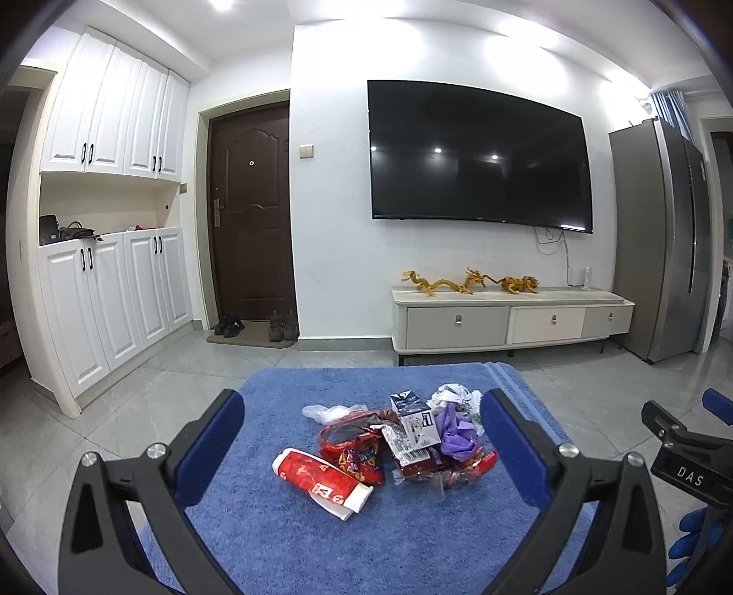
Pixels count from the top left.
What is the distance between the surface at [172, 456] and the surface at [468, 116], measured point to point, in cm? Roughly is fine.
about 184 cm
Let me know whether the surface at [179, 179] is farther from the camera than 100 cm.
yes
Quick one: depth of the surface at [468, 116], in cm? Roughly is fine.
about 129 cm
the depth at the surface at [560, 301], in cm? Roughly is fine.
about 135 cm
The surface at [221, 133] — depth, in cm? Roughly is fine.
about 195 cm
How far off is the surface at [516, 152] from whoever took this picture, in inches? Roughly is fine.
about 52 in
